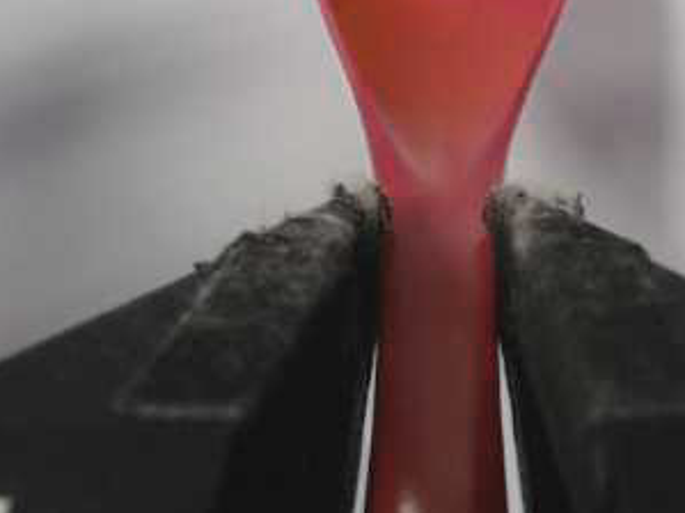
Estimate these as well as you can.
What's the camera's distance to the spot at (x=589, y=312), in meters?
0.109 meters from the camera.

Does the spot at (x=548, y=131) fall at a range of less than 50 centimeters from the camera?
yes

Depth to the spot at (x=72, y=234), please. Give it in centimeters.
Its depth is about 21.9 centimeters.

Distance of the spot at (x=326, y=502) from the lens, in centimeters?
It's roughly 12.4 centimeters from the lens.

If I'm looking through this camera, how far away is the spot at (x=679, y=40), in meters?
It's about 0.212 meters away.

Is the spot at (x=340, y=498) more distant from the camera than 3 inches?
yes

